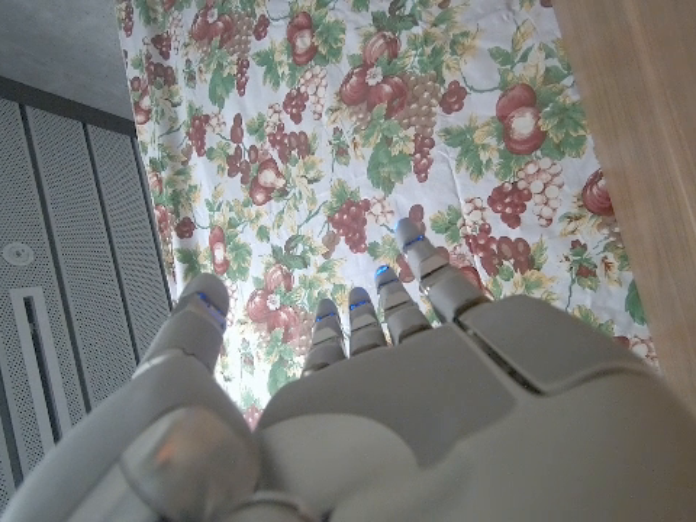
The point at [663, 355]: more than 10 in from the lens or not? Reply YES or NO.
YES
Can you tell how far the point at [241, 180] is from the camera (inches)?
In camera coordinates, the point at [241, 180] has a depth of 26.7 in.
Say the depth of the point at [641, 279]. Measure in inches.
Seen from the camera, the point at [641, 279] lies at a depth of 16.0 in.
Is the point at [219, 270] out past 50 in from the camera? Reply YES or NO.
NO
